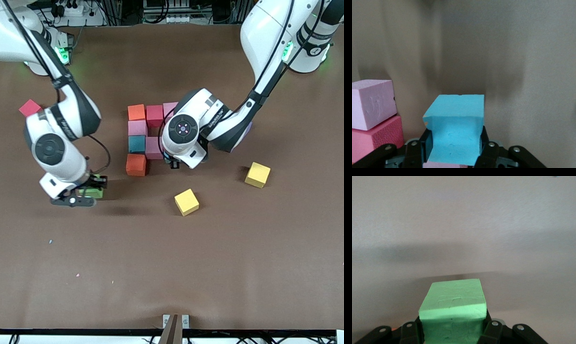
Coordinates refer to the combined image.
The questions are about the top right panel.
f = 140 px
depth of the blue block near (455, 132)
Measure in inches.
Approximately 5.2 inches.
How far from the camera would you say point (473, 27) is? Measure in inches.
Approximately 6.9 inches.
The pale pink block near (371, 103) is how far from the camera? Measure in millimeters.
Approximately 197 millimeters.
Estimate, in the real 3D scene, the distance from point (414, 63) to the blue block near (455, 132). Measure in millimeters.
Approximately 133 millimeters.
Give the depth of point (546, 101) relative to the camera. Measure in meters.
Approximately 0.172 meters.
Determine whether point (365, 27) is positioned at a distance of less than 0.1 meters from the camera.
No.
